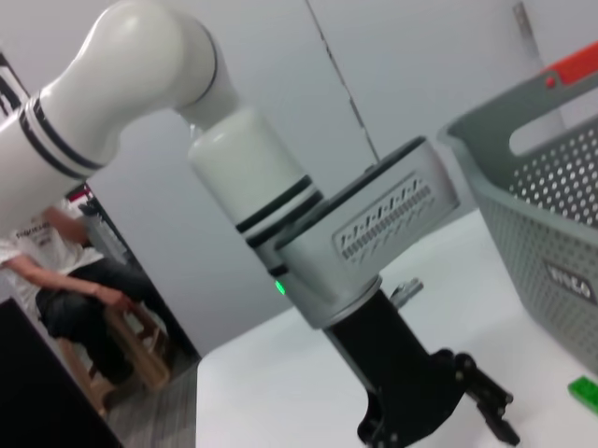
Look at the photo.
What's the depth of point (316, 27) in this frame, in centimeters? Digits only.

76.3

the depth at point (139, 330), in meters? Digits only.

2.586

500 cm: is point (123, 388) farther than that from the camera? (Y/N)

N

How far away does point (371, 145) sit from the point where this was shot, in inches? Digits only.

32.3

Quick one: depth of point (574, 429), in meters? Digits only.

0.394

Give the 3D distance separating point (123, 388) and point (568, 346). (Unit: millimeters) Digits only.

2389

